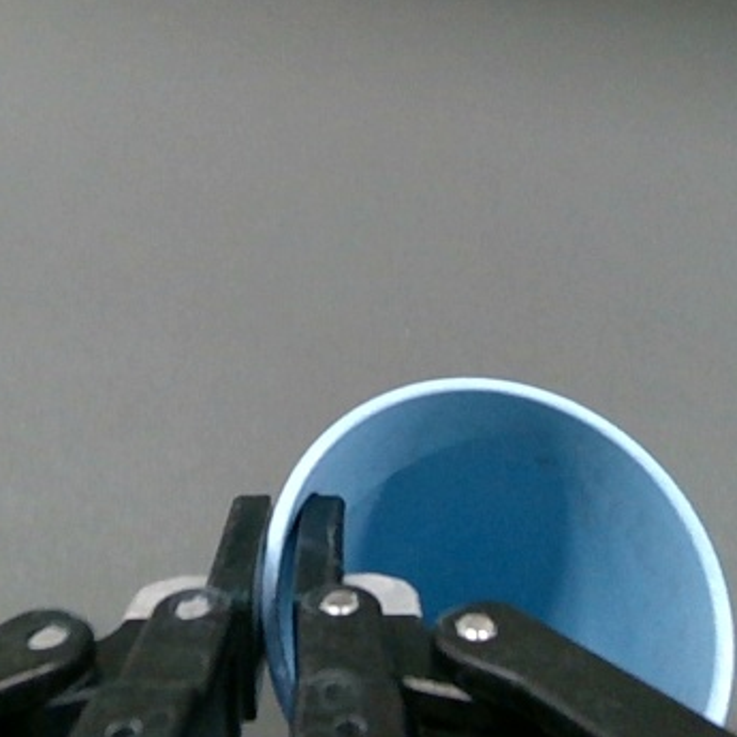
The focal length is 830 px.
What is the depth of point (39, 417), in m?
0.298
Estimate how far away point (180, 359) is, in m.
0.309
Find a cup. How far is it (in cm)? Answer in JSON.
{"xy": [507, 571], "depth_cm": 19.0}
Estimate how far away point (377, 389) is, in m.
0.300
